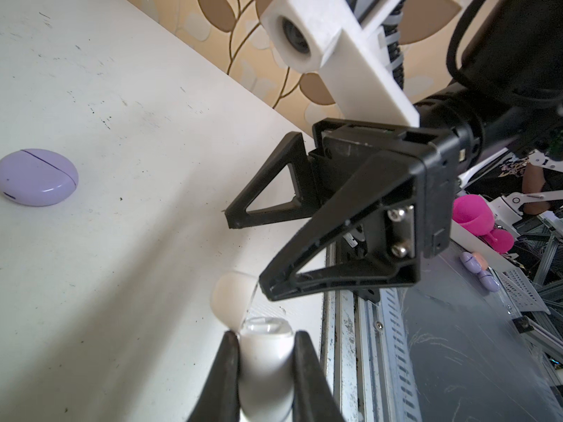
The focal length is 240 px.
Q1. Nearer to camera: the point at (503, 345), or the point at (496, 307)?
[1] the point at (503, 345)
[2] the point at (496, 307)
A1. 1

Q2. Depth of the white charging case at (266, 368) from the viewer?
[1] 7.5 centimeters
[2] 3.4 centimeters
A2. 1

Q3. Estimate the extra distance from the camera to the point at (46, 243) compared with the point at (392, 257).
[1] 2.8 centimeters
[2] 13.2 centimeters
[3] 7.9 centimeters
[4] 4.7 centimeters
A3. 4

